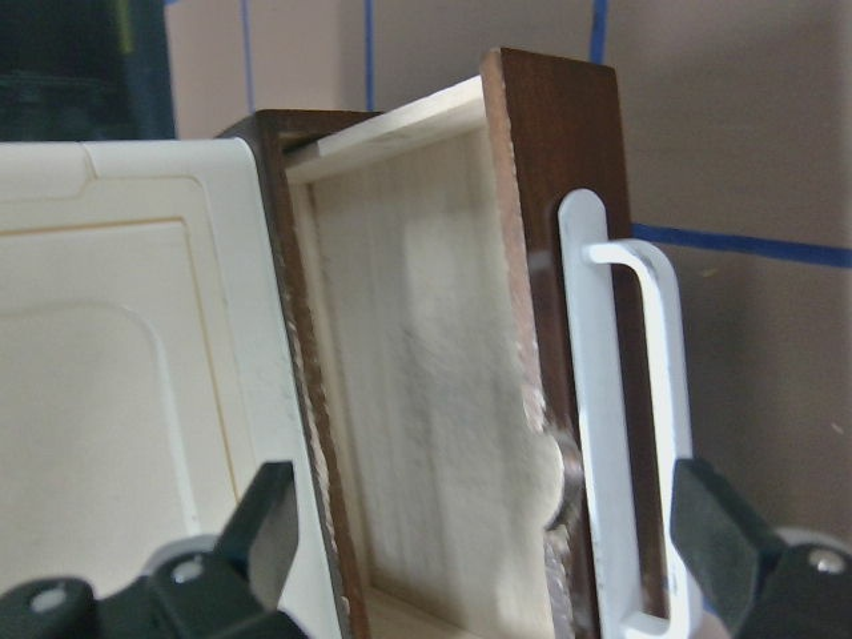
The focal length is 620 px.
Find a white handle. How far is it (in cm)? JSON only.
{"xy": [590, 253], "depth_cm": 22.8}
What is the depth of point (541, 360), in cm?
22.6
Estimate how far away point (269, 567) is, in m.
0.121
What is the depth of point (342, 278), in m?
0.396
